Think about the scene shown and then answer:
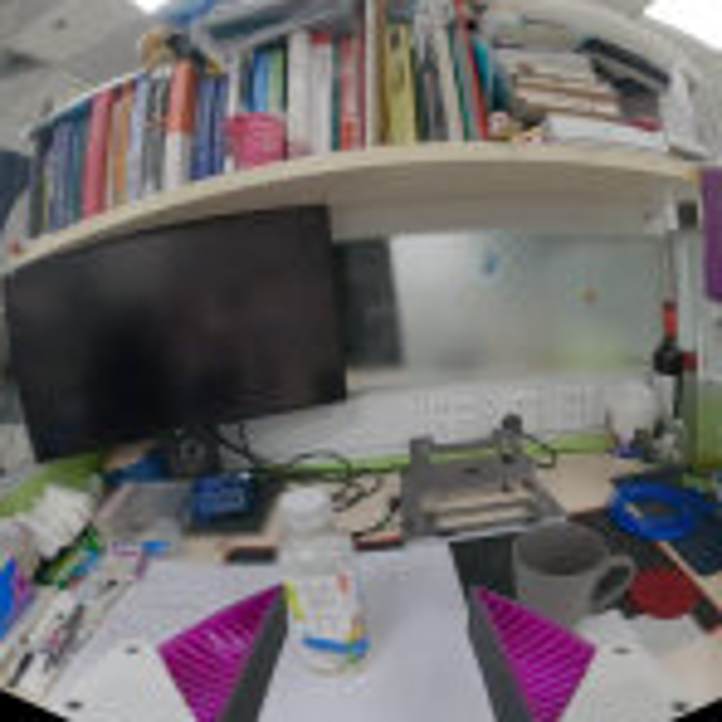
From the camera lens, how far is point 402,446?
74.5cm

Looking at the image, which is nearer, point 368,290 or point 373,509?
point 373,509

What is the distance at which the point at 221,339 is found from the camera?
2.057 ft

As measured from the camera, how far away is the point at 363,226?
0.70 meters

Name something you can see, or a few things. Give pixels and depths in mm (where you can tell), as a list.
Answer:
- dark monitor (178, 329): 605 mm
- grey cup (568, 568)
- plastic bottle (329, 621): 288 mm

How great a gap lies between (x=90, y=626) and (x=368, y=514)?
435mm

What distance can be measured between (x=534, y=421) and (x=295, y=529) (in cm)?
55.2

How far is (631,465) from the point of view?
0.62 meters

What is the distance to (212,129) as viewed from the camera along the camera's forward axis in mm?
539

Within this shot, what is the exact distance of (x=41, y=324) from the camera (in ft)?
1.75

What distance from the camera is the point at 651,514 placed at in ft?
1.54

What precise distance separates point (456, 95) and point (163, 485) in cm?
73.5

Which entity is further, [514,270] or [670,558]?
[514,270]

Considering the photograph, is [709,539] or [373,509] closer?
[709,539]

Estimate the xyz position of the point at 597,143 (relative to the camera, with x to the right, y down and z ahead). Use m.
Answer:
(0.286, -0.283, 0.416)

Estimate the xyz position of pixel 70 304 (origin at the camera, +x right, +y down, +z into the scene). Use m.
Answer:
(-0.448, -0.104, 0.545)

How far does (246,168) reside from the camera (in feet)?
1.54

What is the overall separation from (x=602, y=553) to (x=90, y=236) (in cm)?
73.1
